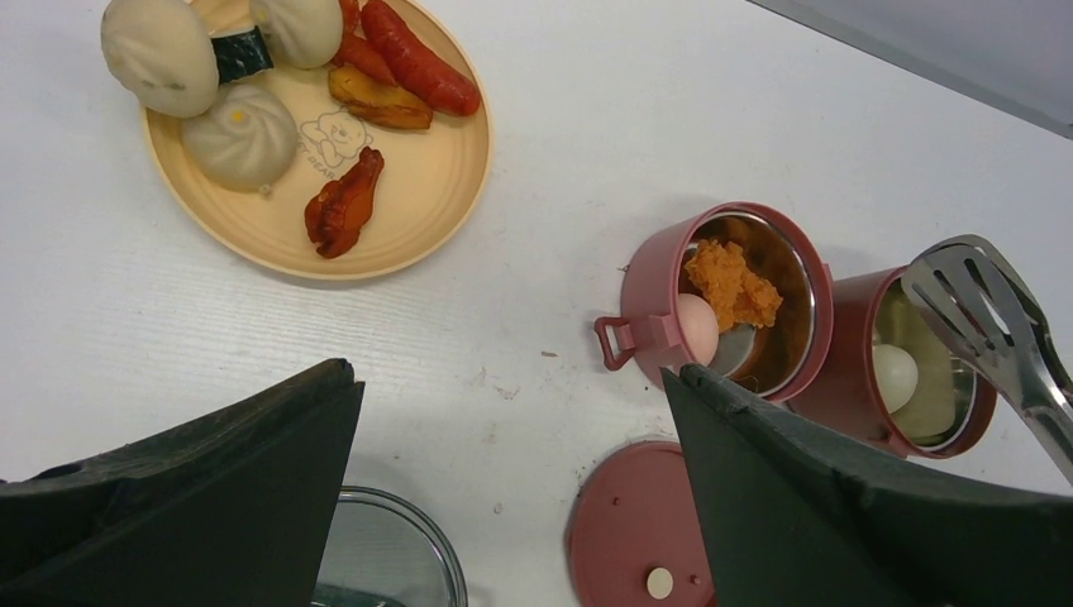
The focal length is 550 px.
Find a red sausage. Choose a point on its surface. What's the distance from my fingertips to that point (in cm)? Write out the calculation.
Where the fingertips would meet: at (514, 372), depth ≈ 14.9 cm
Red sausage: at (427, 76), depth ≈ 34.8 cm
Forward = object depth − fingertip depth = 34.8 − 14.9 = 19.9 cm
Right of the fingertips ≈ -6.3 cm
Down from the fingertips ≈ -16.6 cm
Straight-line distance = √(forward² + right² + down²) = √(19.9² + (-6.3)² + (-16.6)²) = 26.7 cm
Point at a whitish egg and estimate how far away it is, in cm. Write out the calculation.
Location: (896, 369)
Opposite edges: (889, 344), (904, 403)
Size in the image = √((904 − 889)² + (403 − 344)²) = 61 px
Real size ≈ 5.1 cm
Depth = focal length × real size ÷ size in the image = 550 × 5.1 ÷ 61 = 46.0 cm
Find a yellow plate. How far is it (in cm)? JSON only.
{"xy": [437, 161], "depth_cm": 37.3}
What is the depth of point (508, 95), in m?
0.405
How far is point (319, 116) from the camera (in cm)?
34.6
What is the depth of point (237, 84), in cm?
30.6
